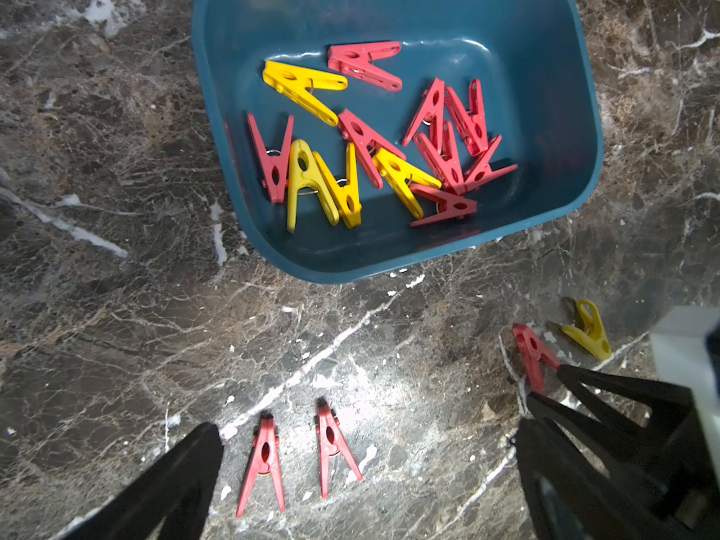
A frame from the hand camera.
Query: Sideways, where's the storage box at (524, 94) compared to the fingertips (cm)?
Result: 13.0 centimetres to the right
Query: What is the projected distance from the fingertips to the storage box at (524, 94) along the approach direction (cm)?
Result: 21.3 centimetres
